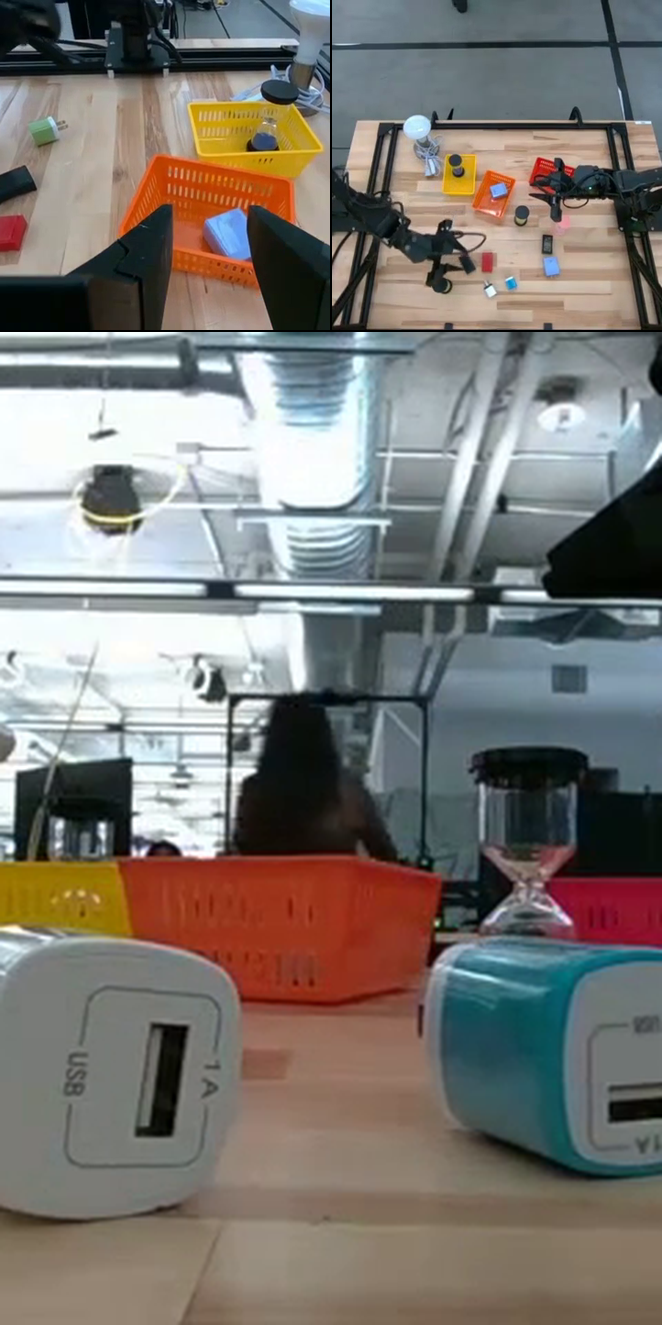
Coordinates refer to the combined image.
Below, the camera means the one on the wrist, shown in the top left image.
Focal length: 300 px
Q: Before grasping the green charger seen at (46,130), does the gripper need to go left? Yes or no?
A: yes
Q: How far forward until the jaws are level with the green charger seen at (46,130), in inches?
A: approximately 12.2 inches
